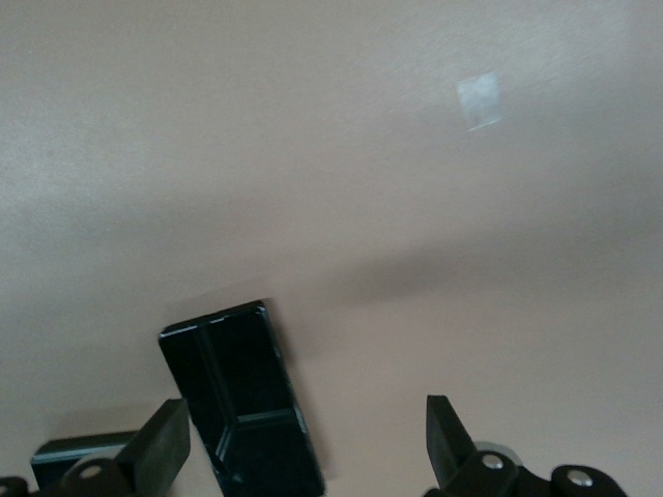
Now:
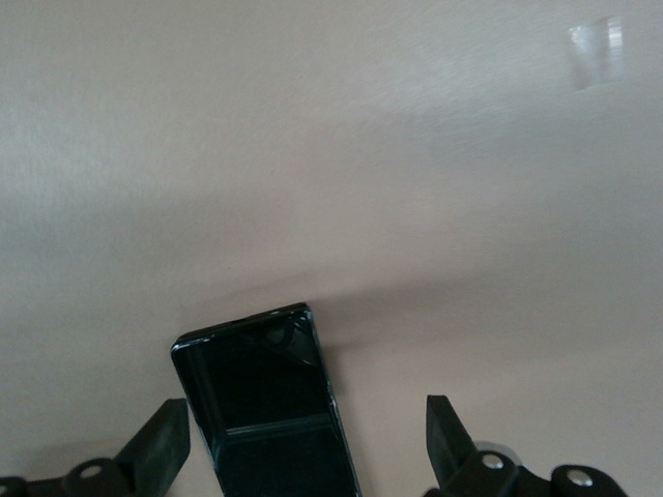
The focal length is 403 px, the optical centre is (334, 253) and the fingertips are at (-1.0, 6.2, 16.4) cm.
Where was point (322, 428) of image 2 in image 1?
[289, 422]
